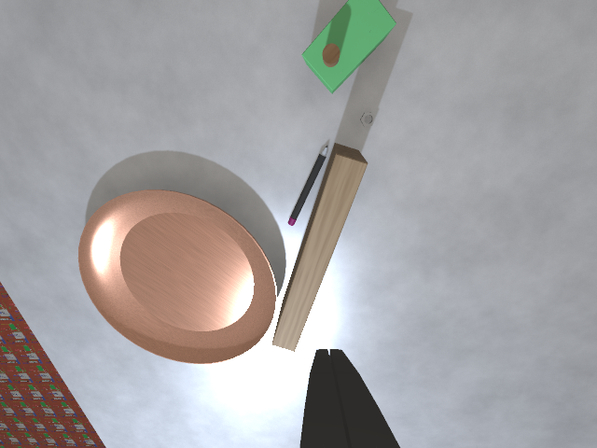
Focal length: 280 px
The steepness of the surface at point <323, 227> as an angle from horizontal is 0°.
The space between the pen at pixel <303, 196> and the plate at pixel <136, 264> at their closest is 4.1 cm.
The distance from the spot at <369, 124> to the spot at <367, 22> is 8.7 cm.
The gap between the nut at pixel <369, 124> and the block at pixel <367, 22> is 3.5 cm.
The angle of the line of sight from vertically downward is 23°.
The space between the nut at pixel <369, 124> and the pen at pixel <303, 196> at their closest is 4.0 cm.
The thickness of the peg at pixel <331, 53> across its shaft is 1.3 cm.
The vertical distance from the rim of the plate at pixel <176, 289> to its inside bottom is 2.6 cm.
